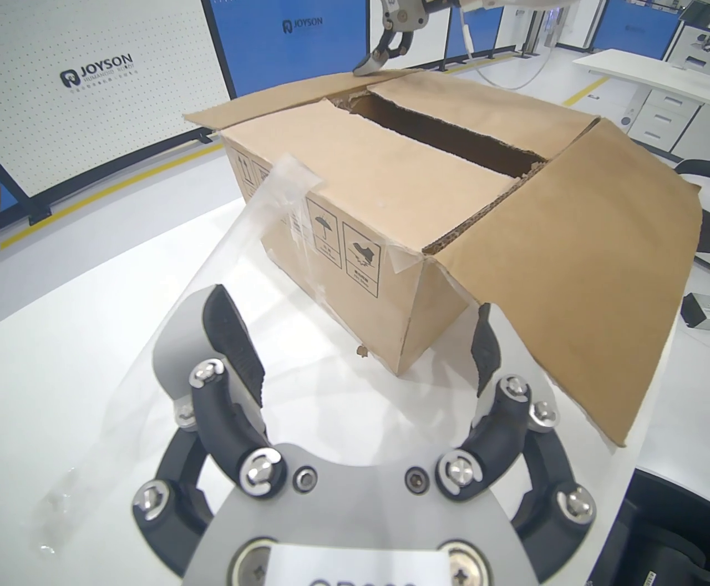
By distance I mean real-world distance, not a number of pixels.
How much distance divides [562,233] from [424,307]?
0.313 ft

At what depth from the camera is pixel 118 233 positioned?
1.38 meters

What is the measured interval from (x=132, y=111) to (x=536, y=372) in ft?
8.09

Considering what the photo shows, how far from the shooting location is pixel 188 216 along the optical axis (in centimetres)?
145.7

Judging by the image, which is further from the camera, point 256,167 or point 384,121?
point 384,121

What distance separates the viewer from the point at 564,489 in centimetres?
6.4

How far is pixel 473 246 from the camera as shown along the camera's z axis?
0.457 ft

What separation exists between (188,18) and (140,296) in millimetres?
2267

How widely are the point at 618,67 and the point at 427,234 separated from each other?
176.3cm

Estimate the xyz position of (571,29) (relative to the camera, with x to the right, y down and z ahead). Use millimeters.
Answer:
(4037, -5104, 4449)

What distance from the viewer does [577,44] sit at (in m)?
4.53

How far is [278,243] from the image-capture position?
283 millimetres

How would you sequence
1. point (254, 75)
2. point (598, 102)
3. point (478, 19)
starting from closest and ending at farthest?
1. point (254, 75)
2. point (598, 102)
3. point (478, 19)

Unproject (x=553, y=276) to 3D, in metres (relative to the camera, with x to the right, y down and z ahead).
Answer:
(0.106, -0.009, 0.144)

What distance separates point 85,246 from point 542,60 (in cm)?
620.8

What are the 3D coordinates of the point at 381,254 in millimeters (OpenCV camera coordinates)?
(12, -22, 155)

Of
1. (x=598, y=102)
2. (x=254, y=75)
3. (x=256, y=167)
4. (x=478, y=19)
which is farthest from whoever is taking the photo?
(x=478, y=19)

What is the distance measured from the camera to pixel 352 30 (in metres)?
2.29

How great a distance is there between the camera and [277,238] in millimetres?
275

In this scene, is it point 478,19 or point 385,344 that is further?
point 478,19

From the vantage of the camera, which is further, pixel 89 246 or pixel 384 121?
pixel 89 246

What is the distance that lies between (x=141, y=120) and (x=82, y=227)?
32.09 inches

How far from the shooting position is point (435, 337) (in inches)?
10.56
